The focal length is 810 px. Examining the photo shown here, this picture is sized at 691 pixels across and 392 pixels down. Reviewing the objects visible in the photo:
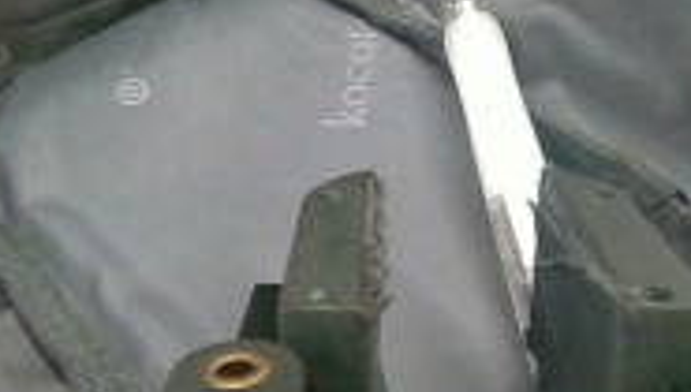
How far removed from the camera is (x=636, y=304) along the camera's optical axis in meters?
0.07

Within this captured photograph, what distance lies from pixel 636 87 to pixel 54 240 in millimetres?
111

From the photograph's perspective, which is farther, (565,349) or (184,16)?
(184,16)

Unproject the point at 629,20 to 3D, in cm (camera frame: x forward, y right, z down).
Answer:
(15.0, 5.4, -3.3)

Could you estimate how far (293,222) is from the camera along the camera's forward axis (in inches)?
6.01

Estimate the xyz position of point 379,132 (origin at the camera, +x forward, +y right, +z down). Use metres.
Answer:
(0.162, 0.007, -0.013)

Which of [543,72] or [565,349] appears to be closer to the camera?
[565,349]

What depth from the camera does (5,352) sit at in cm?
13.4

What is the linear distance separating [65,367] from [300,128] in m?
0.06

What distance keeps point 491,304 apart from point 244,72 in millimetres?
72

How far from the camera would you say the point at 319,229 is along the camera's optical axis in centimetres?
8.8

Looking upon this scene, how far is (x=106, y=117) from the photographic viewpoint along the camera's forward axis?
0.545 ft

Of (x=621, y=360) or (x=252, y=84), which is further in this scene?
(x=252, y=84)

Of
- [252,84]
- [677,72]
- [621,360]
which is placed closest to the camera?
[621,360]

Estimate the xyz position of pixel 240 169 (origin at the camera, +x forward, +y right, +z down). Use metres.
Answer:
(0.159, -0.020, -0.005)

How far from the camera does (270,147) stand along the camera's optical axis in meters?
0.16

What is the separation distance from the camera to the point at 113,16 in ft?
0.59

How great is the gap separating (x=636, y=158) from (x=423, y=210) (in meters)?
0.04

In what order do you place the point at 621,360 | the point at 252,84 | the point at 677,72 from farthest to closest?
1. the point at 252,84
2. the point at 677,72
3. the point at 621,360

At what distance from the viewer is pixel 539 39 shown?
163 millimetres

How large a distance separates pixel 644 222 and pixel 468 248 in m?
0.06

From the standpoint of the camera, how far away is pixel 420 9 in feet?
0.58
